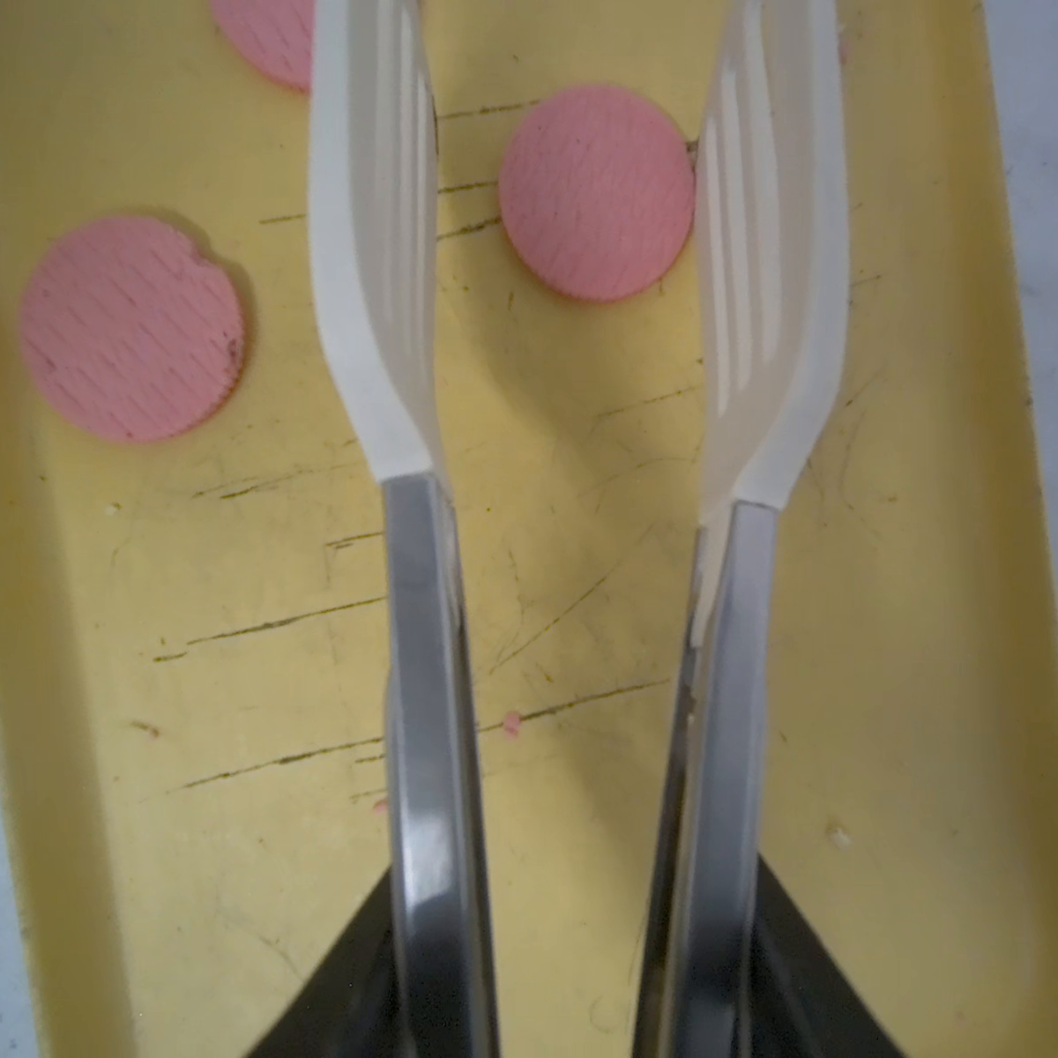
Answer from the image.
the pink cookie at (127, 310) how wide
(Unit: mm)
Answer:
43
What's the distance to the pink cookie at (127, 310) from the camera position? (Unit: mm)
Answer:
118
